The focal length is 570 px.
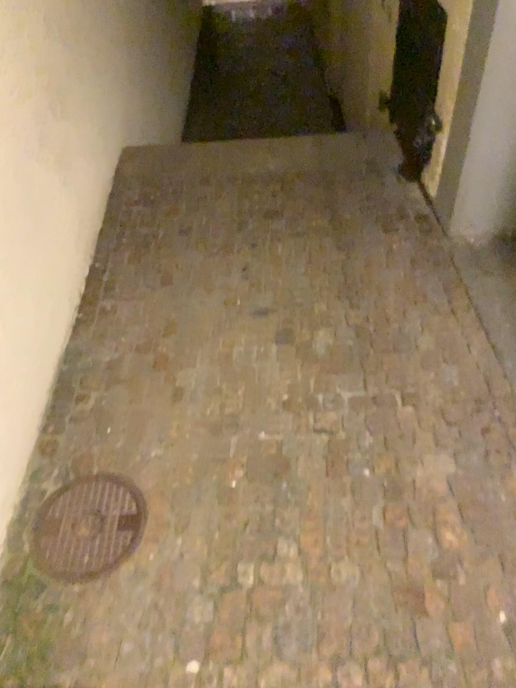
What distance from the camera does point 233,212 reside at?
2.33 metres

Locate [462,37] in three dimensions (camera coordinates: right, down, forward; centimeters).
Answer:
(65, -95, 180)

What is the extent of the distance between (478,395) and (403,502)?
0.41 m

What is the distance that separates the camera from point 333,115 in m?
4.77

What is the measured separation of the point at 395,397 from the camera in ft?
5.31

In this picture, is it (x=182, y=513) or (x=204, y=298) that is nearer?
(x=182, y=513)

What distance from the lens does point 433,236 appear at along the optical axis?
211cm

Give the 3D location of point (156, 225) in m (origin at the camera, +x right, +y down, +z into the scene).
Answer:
(-0.41, -0.45, 2.30)

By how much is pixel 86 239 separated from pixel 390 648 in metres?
1.67

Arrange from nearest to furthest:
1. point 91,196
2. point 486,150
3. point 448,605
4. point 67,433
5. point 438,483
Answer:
point 448,605
point 438,483
point 67,433
point 486,150
point 91,196

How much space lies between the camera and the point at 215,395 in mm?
1688

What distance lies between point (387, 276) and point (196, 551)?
3.69 ft

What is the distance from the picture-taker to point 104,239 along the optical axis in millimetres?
2258

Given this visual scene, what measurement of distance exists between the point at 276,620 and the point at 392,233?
144 centimetres

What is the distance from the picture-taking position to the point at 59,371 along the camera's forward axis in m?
1.78

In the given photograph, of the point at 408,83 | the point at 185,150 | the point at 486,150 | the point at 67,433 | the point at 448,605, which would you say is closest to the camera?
the point at 448,605

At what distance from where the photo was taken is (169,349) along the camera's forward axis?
1.82 metres

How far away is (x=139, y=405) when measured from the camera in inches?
66.3

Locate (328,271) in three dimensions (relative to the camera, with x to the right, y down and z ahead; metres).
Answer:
(0.25, -0.23, 2.02)

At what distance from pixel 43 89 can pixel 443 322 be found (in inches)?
57.8

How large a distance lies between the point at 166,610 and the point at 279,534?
307 mm

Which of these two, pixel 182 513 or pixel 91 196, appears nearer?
pixel 182 513
